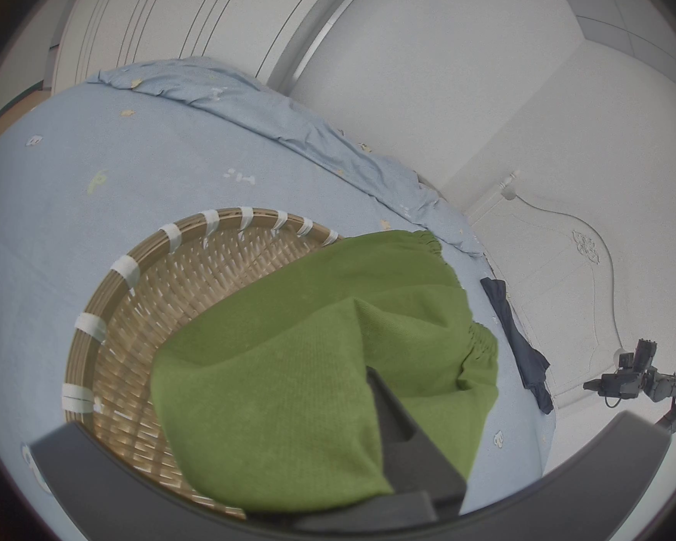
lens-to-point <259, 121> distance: 15.0 inches
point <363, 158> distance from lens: 20.7 inches
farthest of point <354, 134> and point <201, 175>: Point <354, 134>
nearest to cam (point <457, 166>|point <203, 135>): Point <203, 135>
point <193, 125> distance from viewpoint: 11.2 inches
